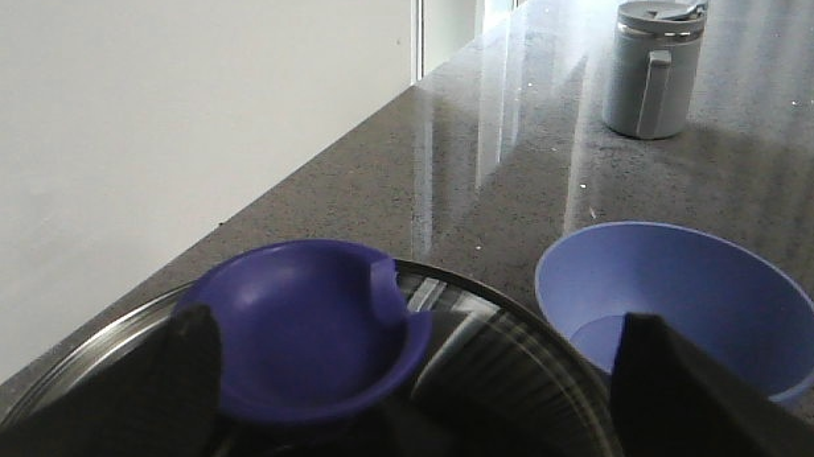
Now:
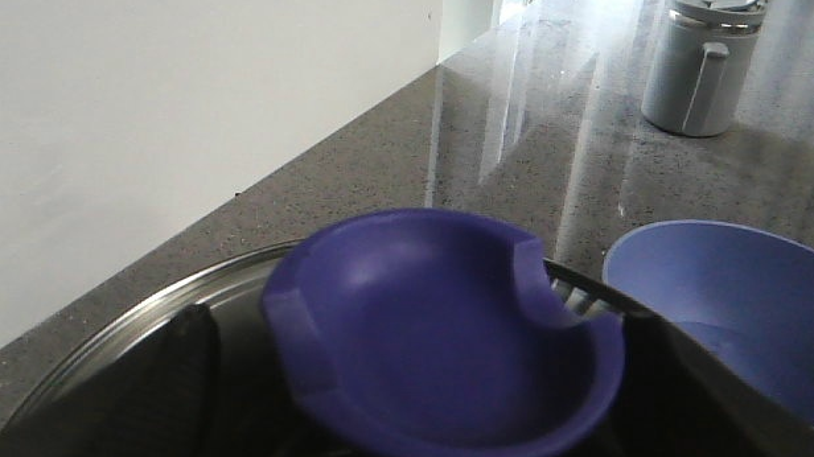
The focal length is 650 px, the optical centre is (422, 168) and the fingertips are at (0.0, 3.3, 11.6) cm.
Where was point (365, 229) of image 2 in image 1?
[257, 259]
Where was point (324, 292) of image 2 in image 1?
[222, 311]
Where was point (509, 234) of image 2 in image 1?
[367, 256]
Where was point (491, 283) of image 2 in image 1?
[352, 295]
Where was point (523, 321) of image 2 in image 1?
[373, 321]
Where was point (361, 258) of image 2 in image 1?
[252, 282]
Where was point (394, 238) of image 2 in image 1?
[279, 265]
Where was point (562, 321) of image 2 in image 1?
[398, 318]
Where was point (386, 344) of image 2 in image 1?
[262, 346]
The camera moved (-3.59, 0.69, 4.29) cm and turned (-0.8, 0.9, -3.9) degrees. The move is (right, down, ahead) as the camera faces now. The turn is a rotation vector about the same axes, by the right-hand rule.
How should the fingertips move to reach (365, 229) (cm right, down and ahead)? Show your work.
In image 1: (257, 259)
Lens distortion: small
Corrected for the turn = (257, 259) rotated by (0.8, -0.9, 3.9) degrees = (241, 238)
Shift in x = 241 − 365 = -124 px
Pixels from centre = 241 − 422 = -181 px
Depth = (focal length × move right − pixels from centre × move ahead) / shift = (650 × (-3.59) − (-181) × 4.29) / (-124) = (-2333.5 − (-776.49)) / (-124) = -1557.01 / (-124) = 12.6 cm
Right of the camera = (x − centre x) × depth / focal length = (365 − 422) × 12.6 / 650 = -1.1 cm
Down from the camera = (y − centre y) × depth / focal length = (229 − 168) × 12.6 / 650 = 1.2 cm
From the fingertips = (right, down, depth) − fingertips = (-1.1, 1.2, 12.6) − (0.0, 3.3, 11.6) = (-1.1, -2.1, 1.0) cm
Between the fingers? no
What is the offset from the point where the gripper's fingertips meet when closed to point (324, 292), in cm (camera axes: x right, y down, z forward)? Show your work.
In image 1: (222, 311)
Lens distortion: small
Corrected for the turn = (222, 311) rotated by (0.8, -0.9, 3.9) degrees = (202, 288)
Shift in x = 202 − 324 = -122 px
Pixels from centre = 202 − 422 = -220 px
Depth = (focal length × move right − pixels from centre × move ahead) / shift = (650 × (-3.59) − (-220) × 4.29) / (-122) = (-2333.5 − (-943.8)) / (-122) = -1389.7 / (-122) = 11.4 cm
Right of the camera = (x − centre x) × depth / focal length = (324 − 422) × 11.4 / 650 = -1.7 cm
Down from the camera = (y − centre y) × depth / focal length = (292 − 168) × 11.4 / 650 = 2.2 cm
From the fingertips = (right, down, depth) − fingertips = (-1.7, 2.2, 11.4) − (0.0, 3.3, 11.6) = (-1.7, -1.1, -0.2) cm
Between the fingers? maybe
